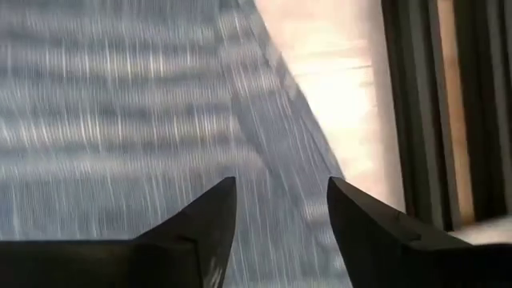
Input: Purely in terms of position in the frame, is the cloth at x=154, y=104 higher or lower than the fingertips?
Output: higher
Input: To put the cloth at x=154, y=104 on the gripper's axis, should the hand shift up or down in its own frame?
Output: up
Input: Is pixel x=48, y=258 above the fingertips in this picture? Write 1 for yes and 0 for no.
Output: 0
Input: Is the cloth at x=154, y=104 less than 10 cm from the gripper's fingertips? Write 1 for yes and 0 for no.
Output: 1
